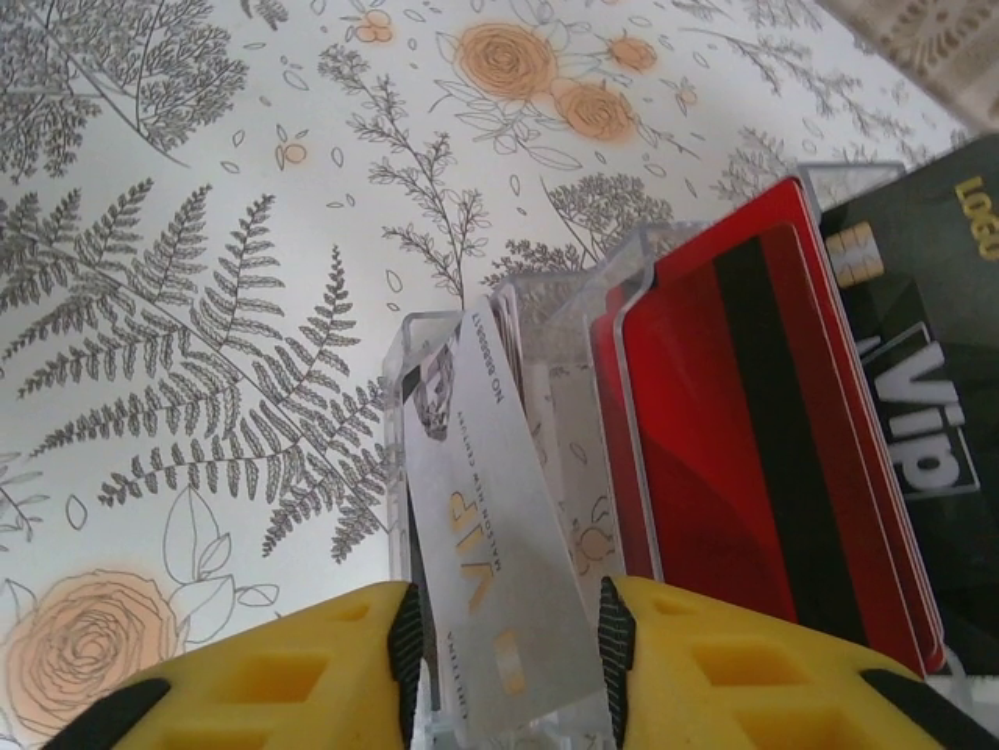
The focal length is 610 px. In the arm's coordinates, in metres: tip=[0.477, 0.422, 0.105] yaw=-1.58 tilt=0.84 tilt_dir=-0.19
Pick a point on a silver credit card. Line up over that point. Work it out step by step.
Silver credit card: at (487, 524)
Going straight down, the gripper lands at: (475, 612)
Offset right in the picture ≈ 0.002 m
Offset up in the picture ≈ 0.018 m
Picture right, in the arm's axes = (cos(yaw), sin(yaw)) = (cos(-1.58), sin(-1.58)) = (-0.009, -1.000)
Picture up, in the arm's axes = (-sin(yaw), cos(yaw)) = (1.000, -0.009)
Move = offset right × picture right + offset up × picture up = 0.002 × (-0.009, -1.000) + 0.018 × (1.000, -0.009) = (0.018, -0.002) m
Goal = tip + move = (0.477, 0.422) + (0.018, -0.002) = (0.495, 0.420) m
Distance to move = √(0.018² + (-0.002)²) = 0.018 m
Lined up before moving (within 0.02 m)? 0.018 < 0.02, so yes
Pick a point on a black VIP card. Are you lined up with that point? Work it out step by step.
Black VIP card: at (921, 360)
Going straight down, the gripper lands at: (475, 612)
Offset right in the picture ≈ 0.073 m
Offset up in the picture ≈ 0.040 m
Picture right, in the arm's axes = (cos(yaw), sin(yaw)) = (cos(-1.58), sin(-1.58)) = (-0.009, -1.000)
Picture up, in the arm's axes = (-sin(yaw), cos(yaw)) = (1.000, -0.009)
Move = offset right × picture right + offset up × picture up = 0.073 × (-0.009, -1.000) + 0.040 × (1.000, -0.009) = (0.039, -0.073) m
Goal = tip + move = (0.477, 0.422) + (0.039, -0.073) = (0.516, 0.349) m
Distance to move = √(0.039² + (-0.073)²) = 0.083 m
Lined up (within 0.02 m)? 0.083 ≥ 0.02, so no
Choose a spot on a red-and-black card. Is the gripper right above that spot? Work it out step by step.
Red-and-black card: at (734, 438)
Going straight down, the gripper lands at: (475, 612)
Offset right in the picture ≈ 0.046 m
Offset up in the picture ≈ 0.030 m
Picture right, in the arm's axes = (cos(yaw), sin(yaw)) = (cos(-1.58), sin(-1.58)) = (-0.009, -1.000)
Picture up, in the arm's axes = (-sin(yaw), cos(yaw)) = (1.000, -0.009)
Move = offset right × picture right + offset up × picture up = 0.046 × (-0.009, -1.000) + 0.030 × (1.000, -0.009) = (0.030, -0.046) m
Goal = tip + move = (0.477, 0.422) + (0.030, -0.046) = (0.507, 0.376) m
Distance to move = √(0.030² + (-0.046)²) = 0.055 m
Lined up (within 0.02 m)? 0.055 ≥ 0.02, so no
